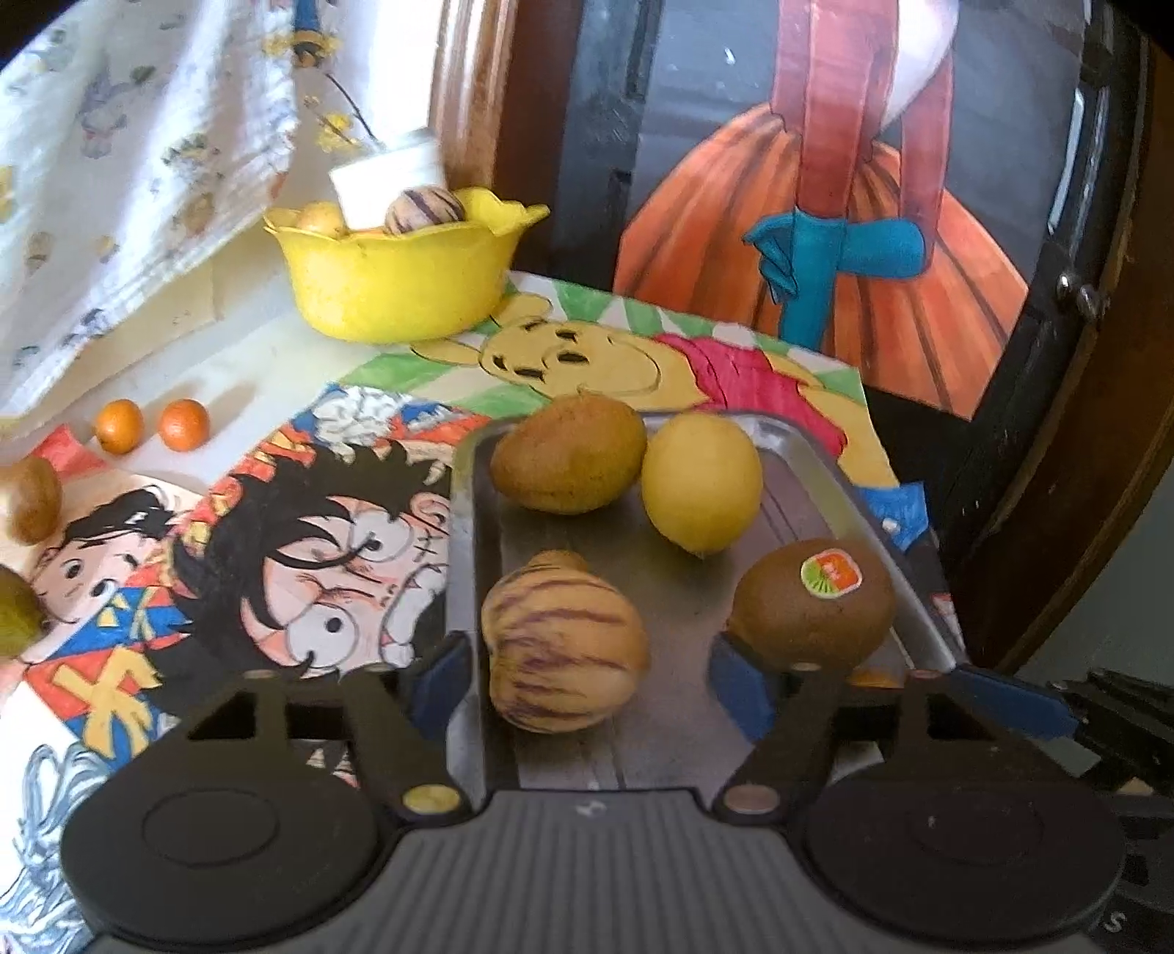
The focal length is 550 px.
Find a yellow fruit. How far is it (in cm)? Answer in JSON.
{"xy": [703, 468], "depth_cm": 21.9}
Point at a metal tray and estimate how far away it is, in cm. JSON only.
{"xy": [670, 737], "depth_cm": 17.6}
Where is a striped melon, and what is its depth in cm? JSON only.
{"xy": [564, 637], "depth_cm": 14.3}
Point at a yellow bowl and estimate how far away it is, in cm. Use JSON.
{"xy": [430, 282], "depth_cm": 32.8}
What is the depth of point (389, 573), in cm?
21.4
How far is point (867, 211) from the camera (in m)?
0.569
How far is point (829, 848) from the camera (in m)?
0.048
